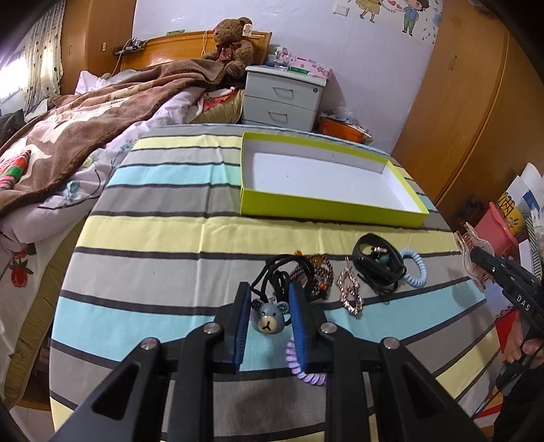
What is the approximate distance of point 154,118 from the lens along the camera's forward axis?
48.6 cm

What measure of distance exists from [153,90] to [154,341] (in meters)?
1.006

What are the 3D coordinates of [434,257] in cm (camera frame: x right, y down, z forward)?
(24.6, 3.6, 23.8)

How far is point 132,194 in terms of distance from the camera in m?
0.215

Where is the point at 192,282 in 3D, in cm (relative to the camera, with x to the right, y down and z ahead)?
(-6.4, 4.0, 16.4)

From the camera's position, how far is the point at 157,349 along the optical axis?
58mm

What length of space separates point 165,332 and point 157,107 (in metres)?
0.724

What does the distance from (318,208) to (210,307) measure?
0.148m

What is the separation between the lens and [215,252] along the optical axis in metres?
0.187

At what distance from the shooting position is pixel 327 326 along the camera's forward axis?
74 mm

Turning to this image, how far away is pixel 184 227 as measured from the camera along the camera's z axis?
0.198m

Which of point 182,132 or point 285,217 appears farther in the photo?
point 182,132

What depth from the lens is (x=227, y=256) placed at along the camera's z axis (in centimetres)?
18.6

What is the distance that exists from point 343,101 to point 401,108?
1.407 feet

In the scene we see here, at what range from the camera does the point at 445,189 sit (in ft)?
2.021

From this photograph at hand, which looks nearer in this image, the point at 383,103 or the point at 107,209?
the point at 107,209

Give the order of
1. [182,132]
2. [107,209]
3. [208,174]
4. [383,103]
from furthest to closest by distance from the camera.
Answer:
[383,103], [182,132], [208,174], [107,209]
